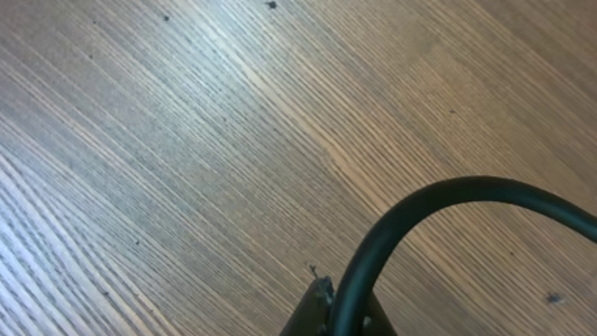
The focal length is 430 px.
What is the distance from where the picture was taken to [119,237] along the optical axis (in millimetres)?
250

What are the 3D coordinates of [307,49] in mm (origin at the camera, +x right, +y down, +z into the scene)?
(6, -70, 248)

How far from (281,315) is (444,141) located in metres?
0.137

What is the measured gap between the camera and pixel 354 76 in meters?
0.246

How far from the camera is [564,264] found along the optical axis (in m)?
0.235

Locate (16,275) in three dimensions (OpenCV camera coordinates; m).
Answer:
(-0.155, 0.059, 0.253)

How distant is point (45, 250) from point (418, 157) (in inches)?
8.53

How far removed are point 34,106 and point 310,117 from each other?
6.18 inches

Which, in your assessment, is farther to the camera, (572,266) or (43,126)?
(43,126)

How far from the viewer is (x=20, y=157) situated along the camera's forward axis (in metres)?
0.255

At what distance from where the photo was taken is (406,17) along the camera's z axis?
0.246 metres

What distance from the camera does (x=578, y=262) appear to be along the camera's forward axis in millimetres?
234

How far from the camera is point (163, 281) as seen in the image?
24.8cm

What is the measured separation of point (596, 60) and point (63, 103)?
0.318m

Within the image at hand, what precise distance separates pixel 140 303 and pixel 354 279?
0.659ft

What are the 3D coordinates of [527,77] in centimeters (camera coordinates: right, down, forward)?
(13.8, -5.4, 24.0)

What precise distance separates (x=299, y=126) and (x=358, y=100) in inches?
1.48

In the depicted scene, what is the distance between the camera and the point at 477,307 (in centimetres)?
23.7

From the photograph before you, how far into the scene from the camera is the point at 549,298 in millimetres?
234

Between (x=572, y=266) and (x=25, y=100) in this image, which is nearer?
(x=572, y=266)
